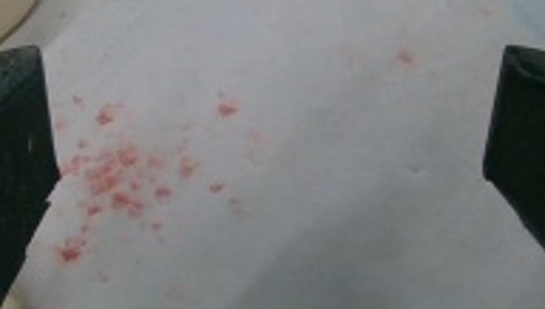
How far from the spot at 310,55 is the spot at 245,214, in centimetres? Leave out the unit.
4.5
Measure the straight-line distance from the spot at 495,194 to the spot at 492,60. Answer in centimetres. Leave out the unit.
3.4
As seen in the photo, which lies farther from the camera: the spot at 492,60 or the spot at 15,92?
spot at 492,60
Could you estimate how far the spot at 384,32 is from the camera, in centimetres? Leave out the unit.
15.6
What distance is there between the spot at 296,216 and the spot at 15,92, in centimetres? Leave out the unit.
6.9
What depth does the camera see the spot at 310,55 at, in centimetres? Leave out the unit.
15.7
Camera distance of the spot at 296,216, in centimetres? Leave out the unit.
13.9
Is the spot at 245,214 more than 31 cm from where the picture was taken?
No
